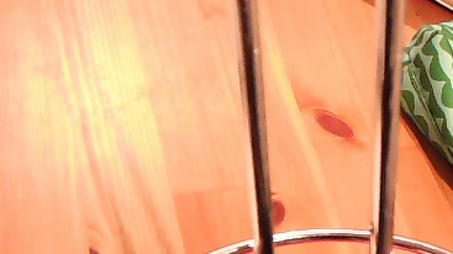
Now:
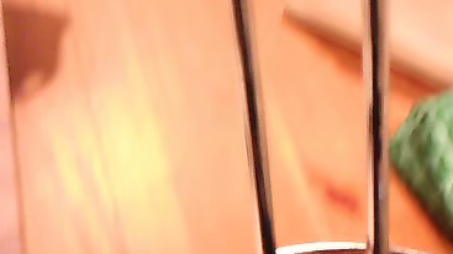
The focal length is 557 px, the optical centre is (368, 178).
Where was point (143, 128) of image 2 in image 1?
[120, 36]
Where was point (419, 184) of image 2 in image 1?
[418, 114]
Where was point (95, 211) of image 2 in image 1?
[62, 121]
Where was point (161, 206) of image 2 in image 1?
[135, 121]
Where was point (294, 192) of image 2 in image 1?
[283, 117]
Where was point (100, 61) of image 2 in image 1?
out of view
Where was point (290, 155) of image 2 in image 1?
[281, 77]
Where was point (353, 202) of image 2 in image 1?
[347, 131]
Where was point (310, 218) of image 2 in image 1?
[299, 145]
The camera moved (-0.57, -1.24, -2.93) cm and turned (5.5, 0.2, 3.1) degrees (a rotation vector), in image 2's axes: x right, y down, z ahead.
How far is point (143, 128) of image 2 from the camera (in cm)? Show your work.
In image 1: (120, 36)
Lens distortion: small
With the camera's turn undone = (120, 36) rotated by (-5.5, -0.2, -3.1) degrees = (116, 105)
Shift in x = 116 − 143 = -27 px
Pixels from centre = 116 − 368 = -252 px
Depth = (focal length × move right − pixels from centre × move ahead) ÷ shift = (557 × (-0.57) − (-252) × (-2.93)) ÷ (-27) = (-317.49 − 738.36) ÷ (-27) = -1055.85 ÷ (-27) = 39.1 cm
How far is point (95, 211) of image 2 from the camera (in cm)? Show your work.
In image 1: (62, 121)
Lens distortion: small
With the camera's turn undone = (62, 121) rotated by (-5.5, -0.2, -3.1) degrees = (59, 191)
Shift in x = 59 − 95 = -36 px
Pixels from centre = 59 − 368 = -309 px
Depth = (focal length × move right − pixels from centre × move ahead) ÷ shift = (557 × (-0.57) − (-309) × (-2.93)) ÷ (-36) = (-317.49 − 905.37) ÷ (-36) = -1222.86 ÷ (-36) = 34.0 cm
